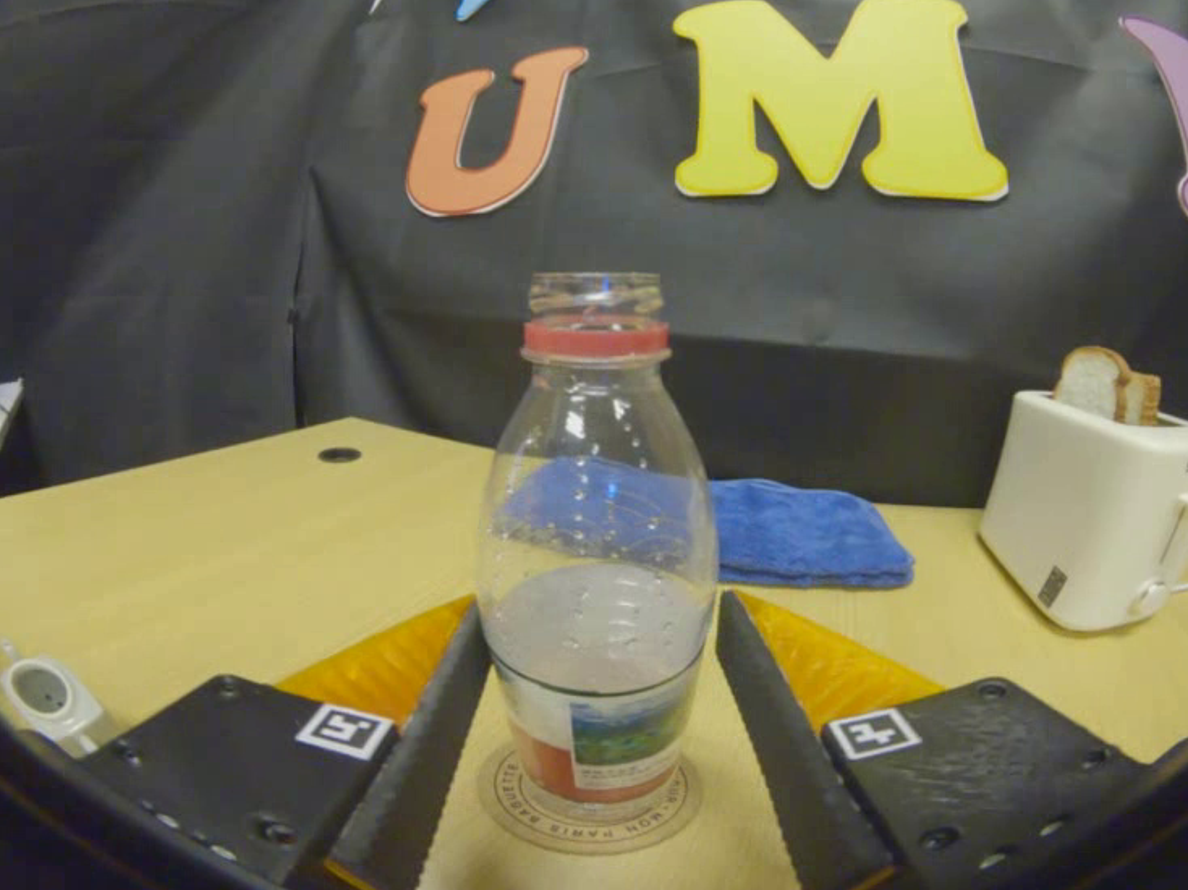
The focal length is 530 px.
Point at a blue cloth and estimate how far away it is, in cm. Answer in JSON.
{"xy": [798, 536], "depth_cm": 38.1}
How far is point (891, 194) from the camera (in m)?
0.447
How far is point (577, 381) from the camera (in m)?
0.110
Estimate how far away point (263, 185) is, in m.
0.737
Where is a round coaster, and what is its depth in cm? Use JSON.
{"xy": [533, 803], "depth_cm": 14.3}
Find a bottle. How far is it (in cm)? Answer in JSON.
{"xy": [598, 525], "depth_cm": 10.7}
